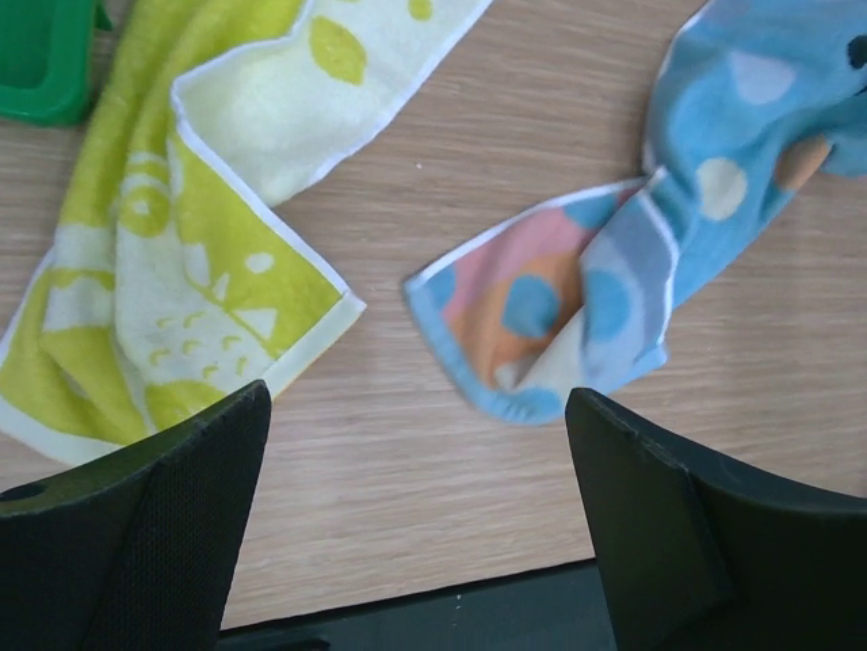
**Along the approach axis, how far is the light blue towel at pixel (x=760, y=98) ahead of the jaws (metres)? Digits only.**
0.284

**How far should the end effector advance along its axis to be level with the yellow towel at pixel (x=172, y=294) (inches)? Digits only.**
3.8

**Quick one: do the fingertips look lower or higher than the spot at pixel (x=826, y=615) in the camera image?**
higher

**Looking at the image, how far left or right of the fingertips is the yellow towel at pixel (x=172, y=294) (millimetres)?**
123 to the left

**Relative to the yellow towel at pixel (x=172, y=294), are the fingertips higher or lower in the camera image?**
lower

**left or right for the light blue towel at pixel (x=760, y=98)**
right

